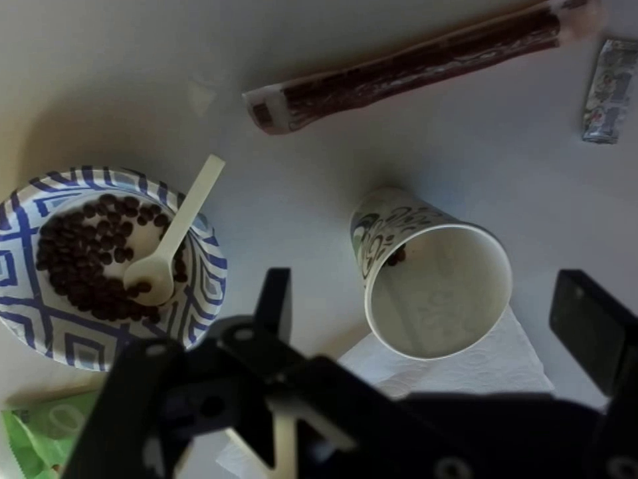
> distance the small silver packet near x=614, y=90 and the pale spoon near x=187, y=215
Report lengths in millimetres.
Roughly 323 millimetres in a straight line.
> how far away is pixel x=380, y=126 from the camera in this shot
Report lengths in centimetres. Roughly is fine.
Roughly 35 centimetres from the viewpoint.
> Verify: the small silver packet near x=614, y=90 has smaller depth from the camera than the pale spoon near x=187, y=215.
No
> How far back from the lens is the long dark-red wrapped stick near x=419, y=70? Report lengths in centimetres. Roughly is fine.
Roughly 33 centimetres.
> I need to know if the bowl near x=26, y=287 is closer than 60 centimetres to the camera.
Yes
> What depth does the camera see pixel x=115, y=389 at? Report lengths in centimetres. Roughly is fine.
It's about 9 centimetres away.
